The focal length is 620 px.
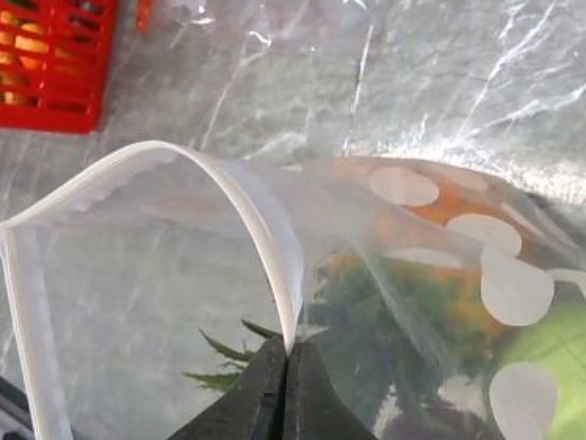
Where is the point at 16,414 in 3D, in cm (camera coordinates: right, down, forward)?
(-29.7, 20.9, 65.0)

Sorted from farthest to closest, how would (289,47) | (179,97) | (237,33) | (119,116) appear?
(119,116) → (179,97) → (237,33) → (289,47)

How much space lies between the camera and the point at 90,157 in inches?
23.41

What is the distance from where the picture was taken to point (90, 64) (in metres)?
0.561

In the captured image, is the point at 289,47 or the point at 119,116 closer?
the point at 289,47

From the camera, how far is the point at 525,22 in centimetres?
35.3

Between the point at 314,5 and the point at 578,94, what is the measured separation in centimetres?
19.7

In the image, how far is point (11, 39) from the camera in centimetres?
50.6

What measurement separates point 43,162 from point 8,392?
254 mm

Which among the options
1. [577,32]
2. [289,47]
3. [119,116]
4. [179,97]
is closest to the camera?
[577,32]

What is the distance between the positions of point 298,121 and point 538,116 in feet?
0.549

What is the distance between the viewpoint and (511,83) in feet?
1.166

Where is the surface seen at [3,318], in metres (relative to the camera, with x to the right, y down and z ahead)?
(-0.318, 0.109, 0.677)

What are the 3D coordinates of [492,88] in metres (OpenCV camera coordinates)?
(0.116, -0.076, 0.362)

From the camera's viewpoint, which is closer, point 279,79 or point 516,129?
point 516,129

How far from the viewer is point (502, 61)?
360 millimetres

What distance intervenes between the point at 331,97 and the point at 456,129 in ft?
0.314

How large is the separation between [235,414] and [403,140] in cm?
32.1

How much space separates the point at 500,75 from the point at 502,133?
0.034 m

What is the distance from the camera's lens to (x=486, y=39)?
36.6cm

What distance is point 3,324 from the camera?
0.676 m

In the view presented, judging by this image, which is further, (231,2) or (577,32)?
(231,2)

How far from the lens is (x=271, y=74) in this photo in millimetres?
464
